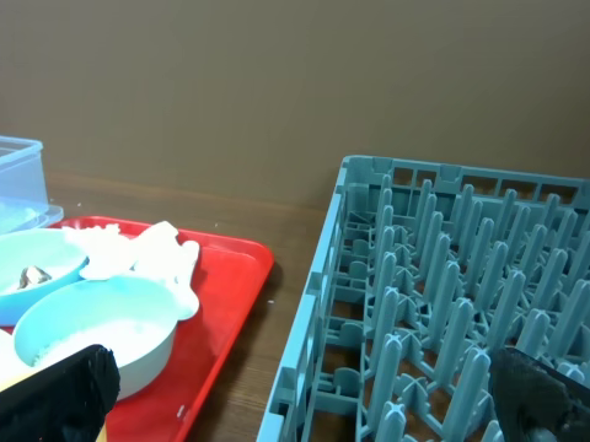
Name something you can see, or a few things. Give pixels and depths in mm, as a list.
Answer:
- rice bowl [97,325]: 347 mm

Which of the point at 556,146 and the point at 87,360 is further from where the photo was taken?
the point at 556,146

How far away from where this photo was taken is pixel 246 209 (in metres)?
0.629

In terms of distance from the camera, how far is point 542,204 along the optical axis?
1.765ft

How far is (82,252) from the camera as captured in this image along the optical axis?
388mm

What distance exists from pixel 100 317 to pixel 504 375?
1.122ft

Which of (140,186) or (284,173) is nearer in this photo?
(284,173)

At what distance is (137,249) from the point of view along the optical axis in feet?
1.422

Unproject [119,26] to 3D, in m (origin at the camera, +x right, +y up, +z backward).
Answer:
(-0.258, 0.287, -0.587)

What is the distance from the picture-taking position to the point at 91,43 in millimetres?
609

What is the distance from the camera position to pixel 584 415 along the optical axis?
64mm

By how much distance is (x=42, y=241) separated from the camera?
42.3 cm

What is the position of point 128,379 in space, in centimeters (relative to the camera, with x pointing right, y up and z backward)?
(-11.7, -11.1, -28.0)

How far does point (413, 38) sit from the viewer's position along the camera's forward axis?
50.7 centimetres

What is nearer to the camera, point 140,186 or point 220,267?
point 220,267

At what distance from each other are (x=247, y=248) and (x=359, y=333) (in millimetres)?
196

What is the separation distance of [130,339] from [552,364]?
1.193 ft

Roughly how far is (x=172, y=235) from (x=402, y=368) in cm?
30.0
